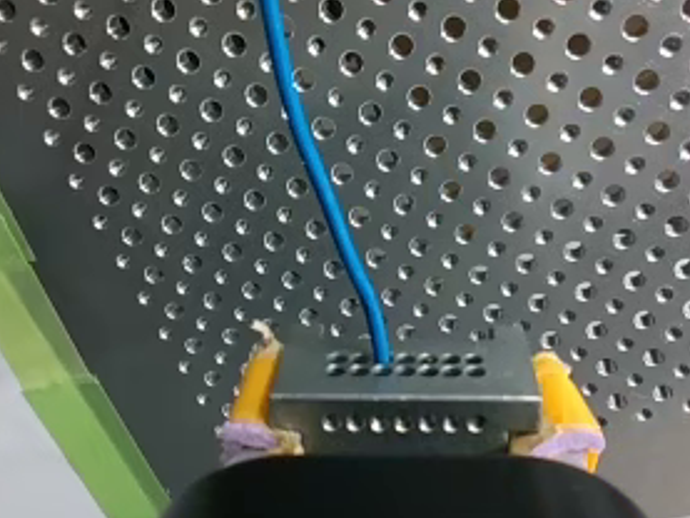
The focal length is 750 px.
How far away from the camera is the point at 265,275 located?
33.3cm

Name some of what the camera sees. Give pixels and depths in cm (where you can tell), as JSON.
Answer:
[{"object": "perforated counter", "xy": [673, 195], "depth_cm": 28.3}, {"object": "connector", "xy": [402, 404]}]

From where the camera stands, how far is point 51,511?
1.436ft

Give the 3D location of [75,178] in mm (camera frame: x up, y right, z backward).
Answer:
(34, -114, -329)

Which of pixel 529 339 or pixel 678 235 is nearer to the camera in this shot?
pixel 678 235

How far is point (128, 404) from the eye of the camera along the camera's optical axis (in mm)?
384

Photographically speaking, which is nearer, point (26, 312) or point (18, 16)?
point (18, 16)

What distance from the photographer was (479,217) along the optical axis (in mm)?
302

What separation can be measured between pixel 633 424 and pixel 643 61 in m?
0.17

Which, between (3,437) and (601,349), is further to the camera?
(3,437)

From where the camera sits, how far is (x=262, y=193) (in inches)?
12.36

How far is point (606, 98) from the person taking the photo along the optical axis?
27.1 centimetres

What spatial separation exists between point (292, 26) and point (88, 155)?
0.352 ft

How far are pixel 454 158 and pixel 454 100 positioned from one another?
2.3 centimetres

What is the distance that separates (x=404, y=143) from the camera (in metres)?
0.29

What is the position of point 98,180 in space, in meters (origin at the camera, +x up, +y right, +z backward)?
(0.033, -0.103, -0.325)

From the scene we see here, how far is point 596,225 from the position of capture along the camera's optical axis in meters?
0.30

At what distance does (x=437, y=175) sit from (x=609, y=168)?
6.6 cm
